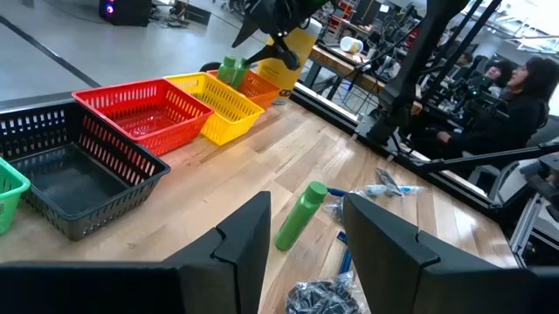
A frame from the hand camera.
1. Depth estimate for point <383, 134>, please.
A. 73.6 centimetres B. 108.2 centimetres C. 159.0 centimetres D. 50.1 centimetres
A
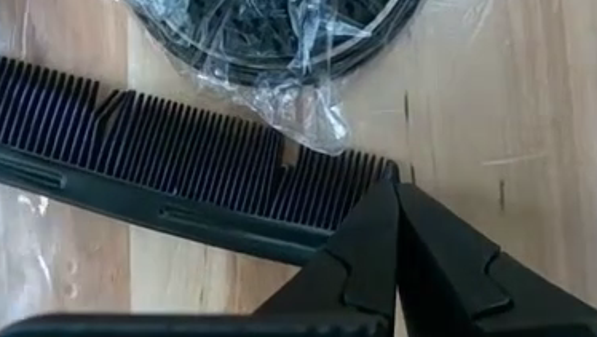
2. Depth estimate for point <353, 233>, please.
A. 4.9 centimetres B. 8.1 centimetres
B
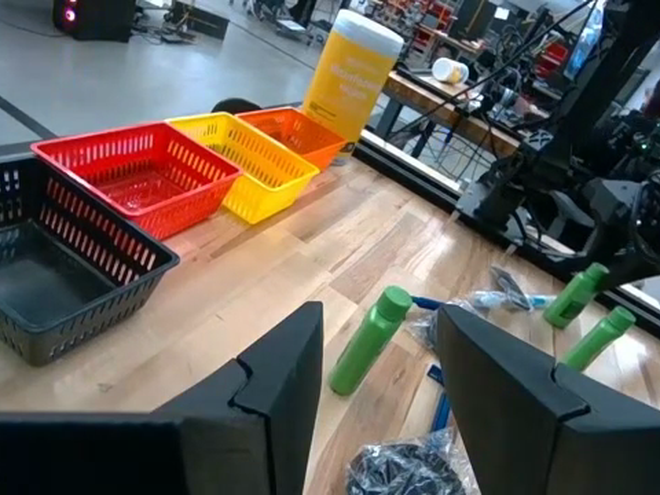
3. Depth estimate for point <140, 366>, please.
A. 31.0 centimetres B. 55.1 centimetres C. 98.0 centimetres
A
